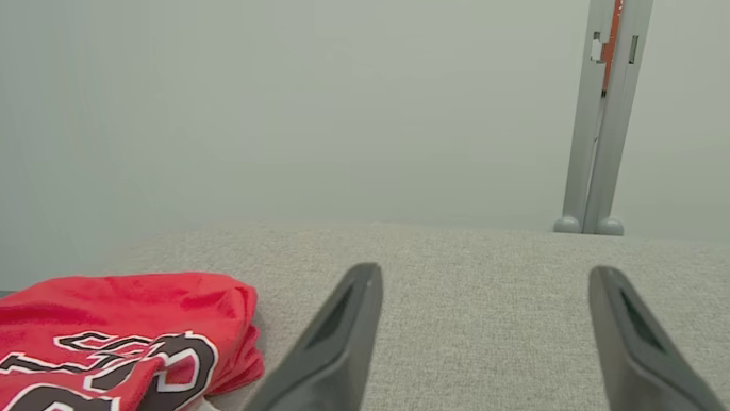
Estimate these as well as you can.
Question: Distance of the point at (x=614, y=96) from the lens? Report lengths in m. Format: JSON
Answer: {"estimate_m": 0.672}

Question: Could you estimate how far the point at (x=430, y=158) is from the camera? Report lengths in m. Format: JSON
Answer: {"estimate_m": 0.760}

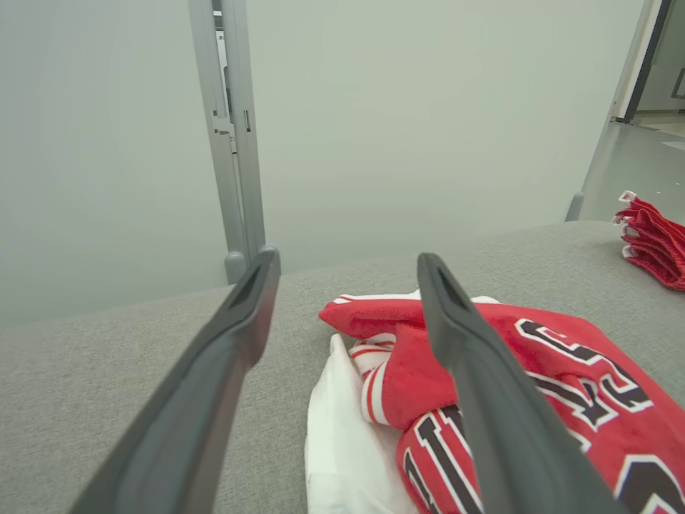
Question: Distance of the point at (x=337, y=87) from the lens? Report lengths in m. Format: JSON
Answer: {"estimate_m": 0.610}

Question: Could you estimate how far the point at (x=479, y=277) is from the camera? Report lengths in m. Format: JSON
Answer: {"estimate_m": 0.397}

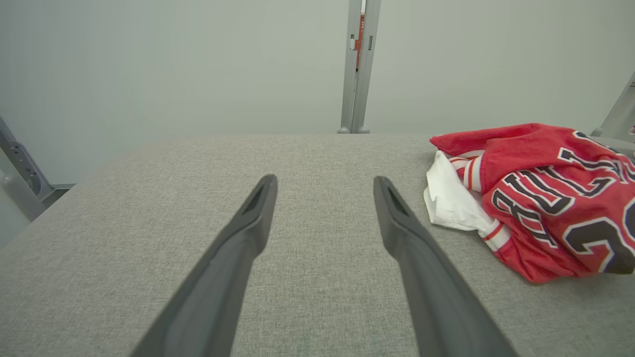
Question: Distance of the point at (x=97, y=179) from the lens? Report lengths in m. Format: JSON
Answer: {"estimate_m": 0.324}

Question: Could you estimate how far the point at (x=315, y=85) is from the camera? Report lengths in m. Format: JSON
Answer: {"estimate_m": 0.695}

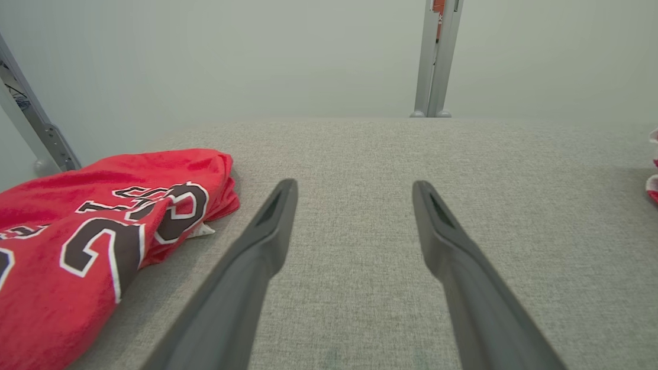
Question: Distance of the point at (x=466, y=295) from the lens? Report lengths in m. Format: JSON
Answer: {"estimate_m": 0.064}

Question: Could you estimate how far the point at (x=250, y=57) is from the camera? Report lengths in m. Format: JSON
Answer: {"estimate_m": 0.672}

